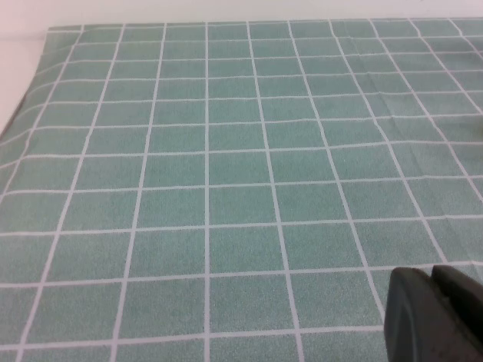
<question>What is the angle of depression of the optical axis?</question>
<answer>41 degrees</answer>
